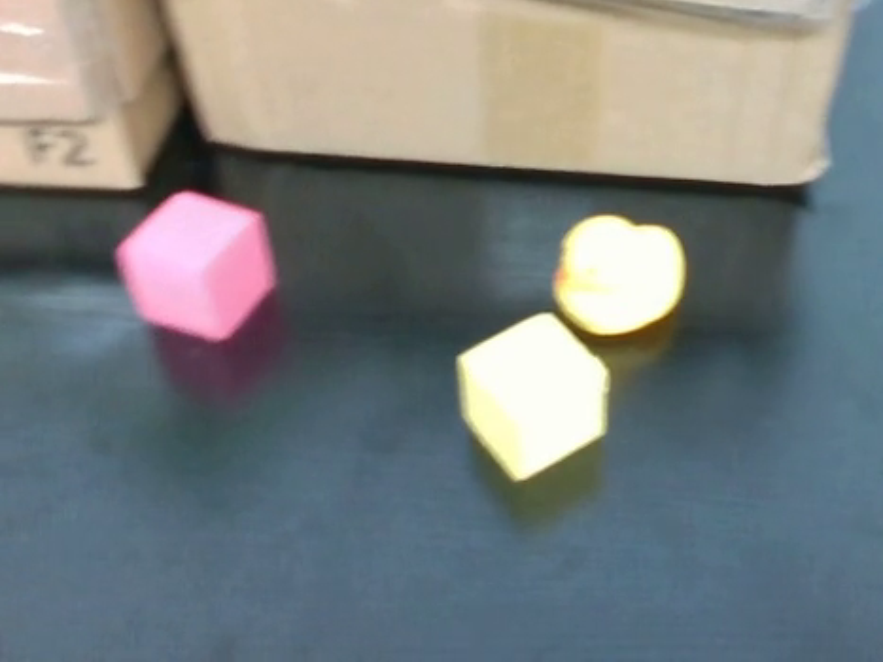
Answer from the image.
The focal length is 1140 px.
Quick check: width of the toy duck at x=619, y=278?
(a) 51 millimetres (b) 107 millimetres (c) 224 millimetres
a
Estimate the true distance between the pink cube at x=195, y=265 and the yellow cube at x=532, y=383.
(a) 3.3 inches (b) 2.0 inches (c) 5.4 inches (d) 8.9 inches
c
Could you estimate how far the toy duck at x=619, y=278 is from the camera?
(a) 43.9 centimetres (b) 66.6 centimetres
a
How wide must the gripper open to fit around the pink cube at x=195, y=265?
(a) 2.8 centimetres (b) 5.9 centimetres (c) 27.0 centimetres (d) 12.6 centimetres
b
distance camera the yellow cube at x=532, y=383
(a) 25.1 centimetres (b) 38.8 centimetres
b
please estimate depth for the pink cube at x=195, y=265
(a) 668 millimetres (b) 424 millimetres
b
